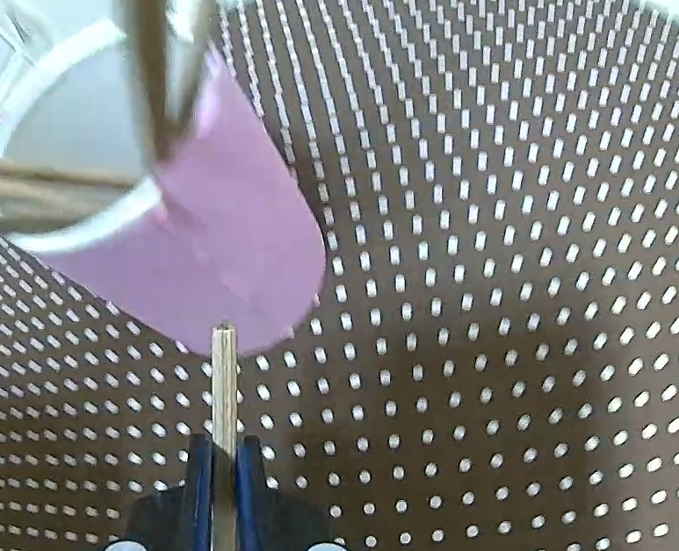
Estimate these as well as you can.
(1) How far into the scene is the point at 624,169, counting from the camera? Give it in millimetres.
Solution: The depth is 203 mm.
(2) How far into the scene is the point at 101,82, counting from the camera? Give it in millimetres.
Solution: The depth is 154 mm.
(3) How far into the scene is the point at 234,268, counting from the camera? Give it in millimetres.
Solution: The depth is 155 mm.
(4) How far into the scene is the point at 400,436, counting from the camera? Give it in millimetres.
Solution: The depth is 182 mm.
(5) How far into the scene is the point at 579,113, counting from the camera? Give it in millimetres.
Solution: The depth is 218 mm.
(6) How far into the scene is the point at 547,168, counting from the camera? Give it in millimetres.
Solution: The depth is 211 mm.
